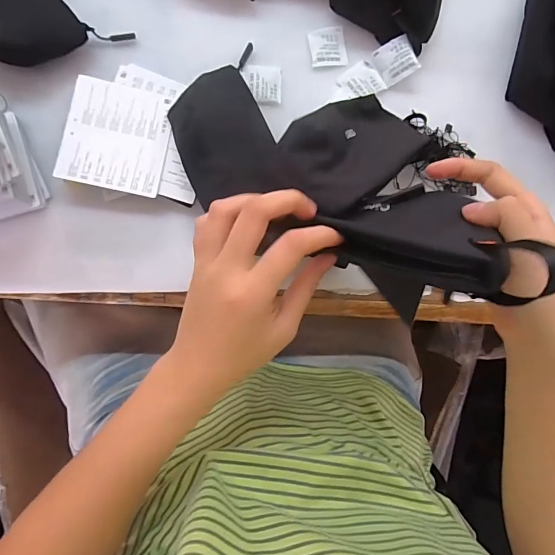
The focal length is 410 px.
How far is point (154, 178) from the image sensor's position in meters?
0.385

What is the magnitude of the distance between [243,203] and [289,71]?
256 millimetres

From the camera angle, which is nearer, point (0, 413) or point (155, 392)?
point (155, 392)

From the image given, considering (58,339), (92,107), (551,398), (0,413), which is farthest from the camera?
(0,413)

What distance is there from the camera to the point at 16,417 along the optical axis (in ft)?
1.900

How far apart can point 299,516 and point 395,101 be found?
400 mm

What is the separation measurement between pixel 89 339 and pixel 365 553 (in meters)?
0.367

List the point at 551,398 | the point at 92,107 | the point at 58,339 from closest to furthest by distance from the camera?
the point at 551,398 < the point at 92,107 < the point at 58,339

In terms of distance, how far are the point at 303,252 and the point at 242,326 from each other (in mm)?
55

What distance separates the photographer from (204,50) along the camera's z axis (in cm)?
41.7

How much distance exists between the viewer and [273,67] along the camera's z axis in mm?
417

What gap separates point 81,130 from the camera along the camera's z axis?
38.2 cm

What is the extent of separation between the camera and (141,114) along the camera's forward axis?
15.27 inches

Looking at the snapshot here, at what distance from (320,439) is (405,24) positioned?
0.409m

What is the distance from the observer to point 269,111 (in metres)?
0.411

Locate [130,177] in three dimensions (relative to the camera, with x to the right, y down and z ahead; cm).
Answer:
(-13.5, -9.3, 38.3)

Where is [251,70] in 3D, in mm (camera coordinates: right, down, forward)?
(-26, -211, 414)

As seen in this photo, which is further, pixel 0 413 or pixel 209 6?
pixel 0 413

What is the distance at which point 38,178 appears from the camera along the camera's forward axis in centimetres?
39.3

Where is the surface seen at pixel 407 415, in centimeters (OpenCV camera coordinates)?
(14.5, 15.3, 44.8)

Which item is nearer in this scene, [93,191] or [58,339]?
[93,191]

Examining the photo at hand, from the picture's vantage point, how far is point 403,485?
327mm

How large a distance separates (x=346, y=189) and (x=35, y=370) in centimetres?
55.2
